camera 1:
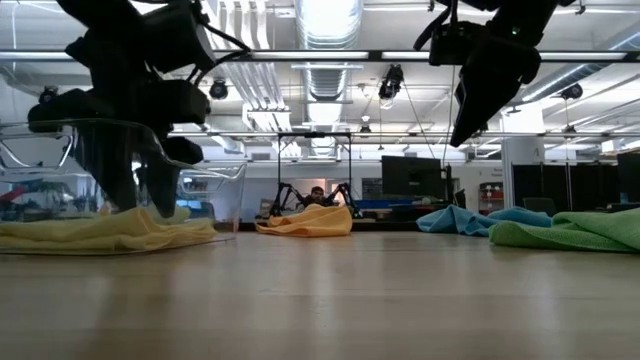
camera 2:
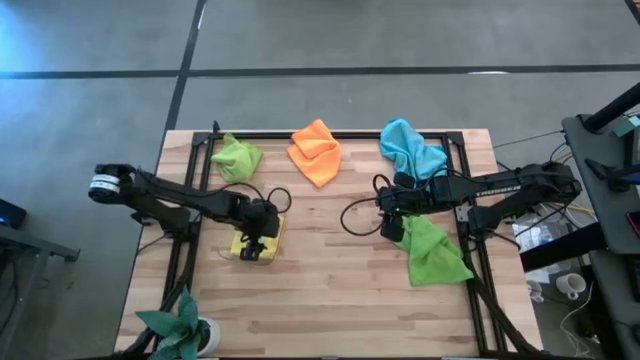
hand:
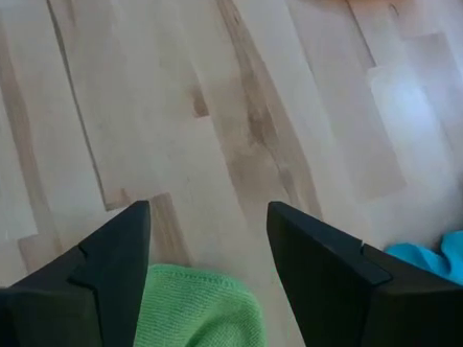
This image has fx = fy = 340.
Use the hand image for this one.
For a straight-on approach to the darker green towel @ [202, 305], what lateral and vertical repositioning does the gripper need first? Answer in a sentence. Jog 0.1 centimetres left and 9.9 centimetres down.
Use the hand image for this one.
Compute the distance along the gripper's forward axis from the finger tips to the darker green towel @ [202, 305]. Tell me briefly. About 6.4 centimetres.
